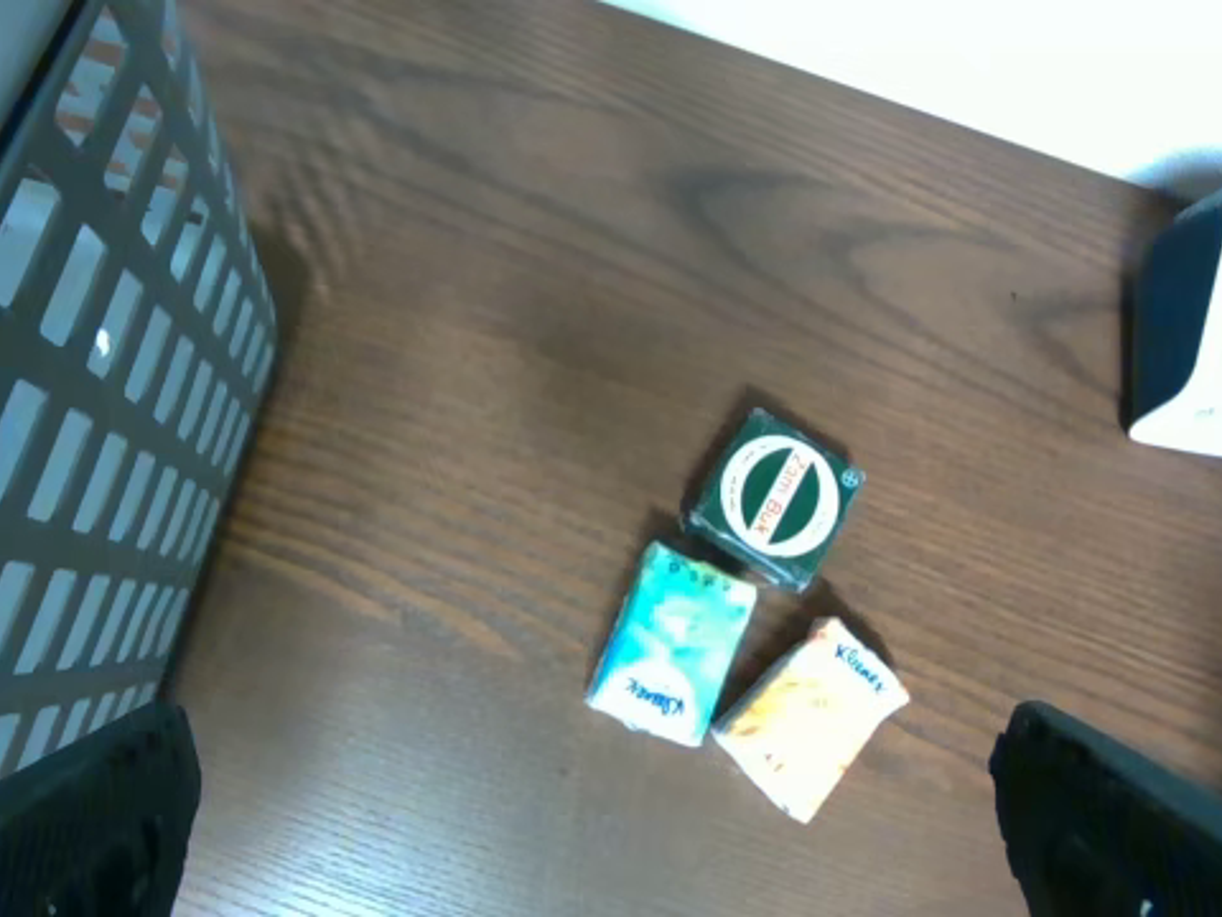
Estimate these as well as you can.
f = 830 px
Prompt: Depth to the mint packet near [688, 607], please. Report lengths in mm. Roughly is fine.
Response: 355

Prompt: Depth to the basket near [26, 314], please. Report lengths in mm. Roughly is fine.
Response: 165

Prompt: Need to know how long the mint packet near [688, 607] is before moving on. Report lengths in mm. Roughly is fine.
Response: 76

